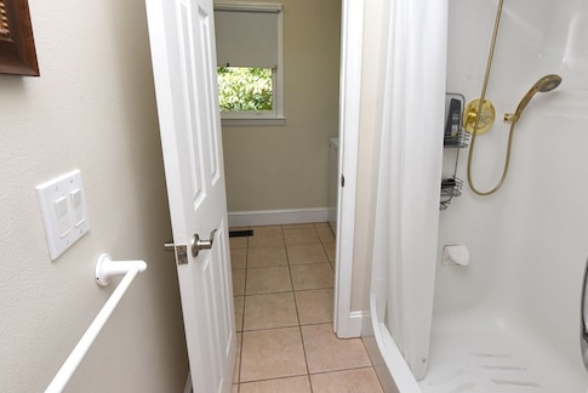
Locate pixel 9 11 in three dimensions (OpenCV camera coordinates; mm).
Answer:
(-371, -243, 427)

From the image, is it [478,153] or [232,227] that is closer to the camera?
[478,153]

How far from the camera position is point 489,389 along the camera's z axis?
1.39m

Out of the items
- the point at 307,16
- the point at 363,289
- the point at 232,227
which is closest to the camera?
the point at 363,289

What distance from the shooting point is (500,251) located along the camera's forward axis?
168cm

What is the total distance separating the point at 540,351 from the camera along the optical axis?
1498 millimetres

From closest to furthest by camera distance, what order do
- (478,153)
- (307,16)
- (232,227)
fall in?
(478,153)
(307,16)
(232,227)

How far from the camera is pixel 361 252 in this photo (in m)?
1.72

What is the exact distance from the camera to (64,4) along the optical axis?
0.58 m

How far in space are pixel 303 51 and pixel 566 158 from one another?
2.18m

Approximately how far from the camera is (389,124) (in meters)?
1.33

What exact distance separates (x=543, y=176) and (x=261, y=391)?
5.40 ft

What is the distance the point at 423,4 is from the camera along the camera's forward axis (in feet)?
3.62

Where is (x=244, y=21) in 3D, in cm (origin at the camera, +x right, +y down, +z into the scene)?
(-42, -150, 271)

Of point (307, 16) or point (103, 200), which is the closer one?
point (103, 200)

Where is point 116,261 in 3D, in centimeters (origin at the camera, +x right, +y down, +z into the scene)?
(-41, 15, 79)

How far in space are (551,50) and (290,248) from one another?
7.20 feet

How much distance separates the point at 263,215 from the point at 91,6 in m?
2.70

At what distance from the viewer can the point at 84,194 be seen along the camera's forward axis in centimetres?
65

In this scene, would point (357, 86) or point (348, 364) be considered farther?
point (348, 364)

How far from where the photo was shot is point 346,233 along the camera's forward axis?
1651mm

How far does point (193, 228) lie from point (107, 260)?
0.24 metres

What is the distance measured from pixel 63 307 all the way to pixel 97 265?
4.7 inches
